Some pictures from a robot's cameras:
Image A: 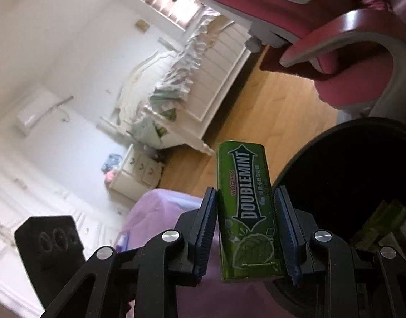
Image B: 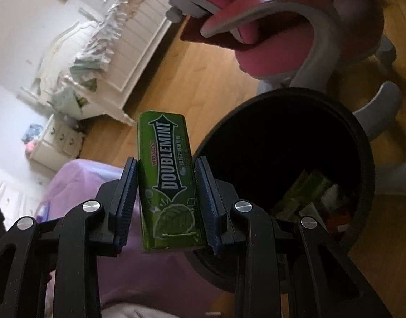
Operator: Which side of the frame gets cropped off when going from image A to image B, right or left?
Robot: left
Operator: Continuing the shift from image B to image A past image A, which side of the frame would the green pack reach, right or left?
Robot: right
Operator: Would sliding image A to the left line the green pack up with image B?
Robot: yes
